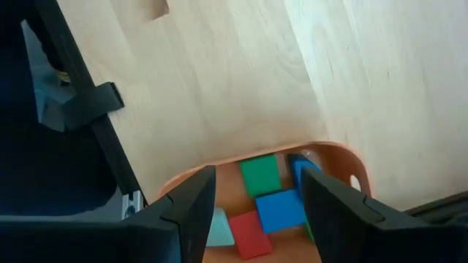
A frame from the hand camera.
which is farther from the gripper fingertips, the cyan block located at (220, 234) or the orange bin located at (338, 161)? The cyan block.
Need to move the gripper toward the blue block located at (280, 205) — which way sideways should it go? Right.
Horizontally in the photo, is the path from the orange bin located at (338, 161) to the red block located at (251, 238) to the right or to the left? Left.
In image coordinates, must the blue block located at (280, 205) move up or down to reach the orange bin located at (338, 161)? Up.
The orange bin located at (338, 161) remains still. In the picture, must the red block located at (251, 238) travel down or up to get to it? Up.
